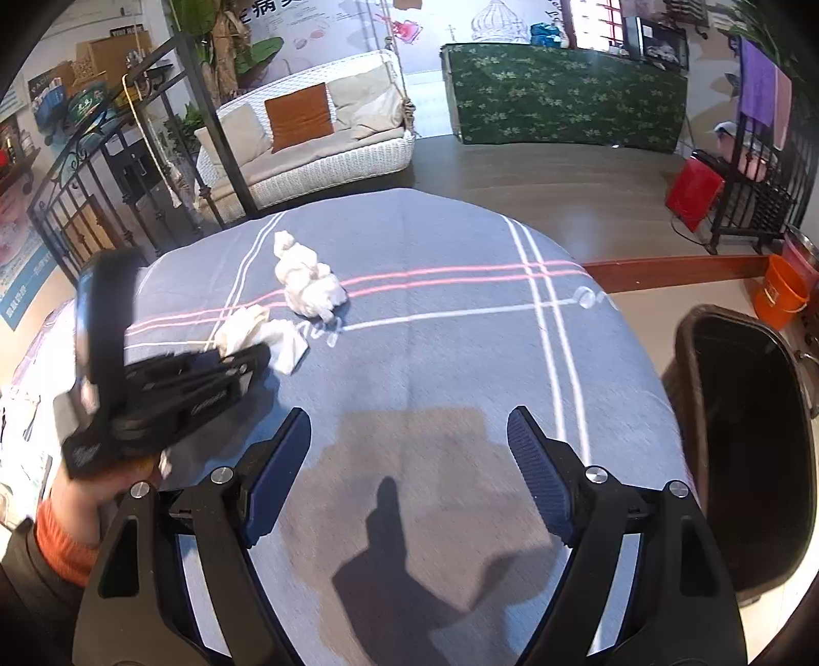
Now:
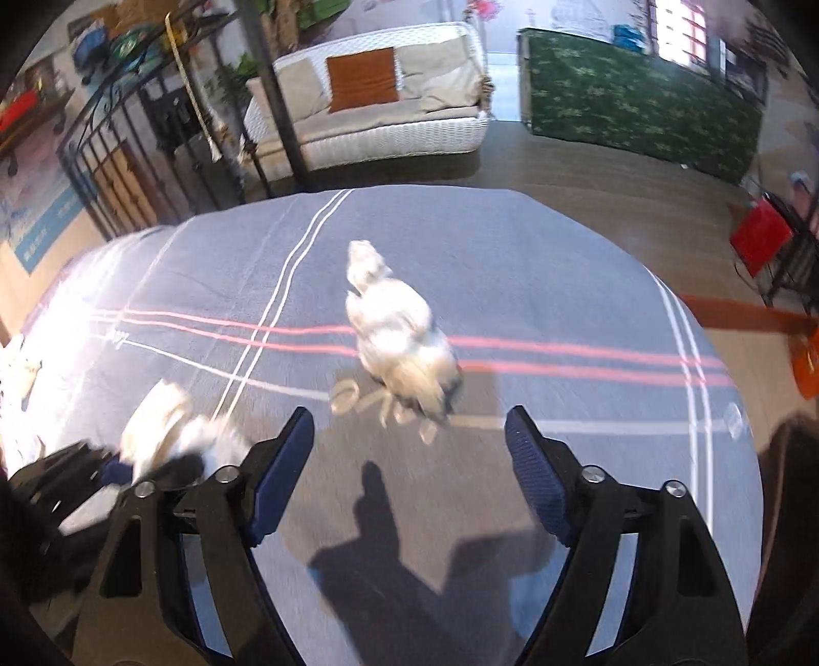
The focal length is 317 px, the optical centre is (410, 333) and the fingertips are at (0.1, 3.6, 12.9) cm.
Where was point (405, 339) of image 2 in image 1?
[306, 277]
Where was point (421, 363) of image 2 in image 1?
[317, 292]
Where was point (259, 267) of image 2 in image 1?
[222, 273]
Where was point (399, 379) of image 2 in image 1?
[305, 301]
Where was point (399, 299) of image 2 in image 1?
[299, 254]
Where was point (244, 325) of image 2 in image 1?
[215, 310]
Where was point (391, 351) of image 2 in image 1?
[299, 287]
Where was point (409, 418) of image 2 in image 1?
[320, 334]
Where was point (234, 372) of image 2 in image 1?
[209, 339]
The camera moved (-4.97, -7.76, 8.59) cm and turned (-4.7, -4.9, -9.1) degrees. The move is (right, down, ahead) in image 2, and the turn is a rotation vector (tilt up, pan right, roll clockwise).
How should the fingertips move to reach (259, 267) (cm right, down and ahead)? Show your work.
In image 1: (222, 273)
Lens distortion: too large to triangulate
Depth ≈ 27.5 cm
Right of the camera ≈ -14.6 cm
Down from the camera ≈ -6.3 cm
From the fingertips = (right, down, depth) - fingertips = (-14.6, -6.3, 27.5) - (0.1, 3.6, 12.9) = (-14.7, -9.9, 14.6) cm
Between the fingers? no
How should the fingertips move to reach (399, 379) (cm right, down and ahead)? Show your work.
In image 1: (305, 301)
Lens distortion: small
Without the rotation = (305, 301) rotated by (4.7, 4.9, 9.1) degrees = (341, 262)
Parallax in y = 262 - 379 = -117 px
Pixels from centre = 262 - 333 = -71 px
Depth = (focal length × move down - pixels from centre × move ahead) / parallax = (317 × (-7.76) - (-71) × 8.59) / (-117) = (-2459.92 - (-609.89)) / (-117) = -1850.03 / (-117) = 15.8 cm
Right of the camera = (x - centre x) × depth / focal length = (399 - 410) × 15.8 / 317 = -0.5 cm
Down from the camera = (y - centre y) × depth / focal length = (379 - 333) × 15.8 / 317 = 2.3 cm
From the fingertips = (right, down, depth) - fingertips = (-0.5, 2.3, 15.8) - (0.1, 3.6, 12.9) = (-0.6, -1.3, 2.9) cm
Between the fingers? no
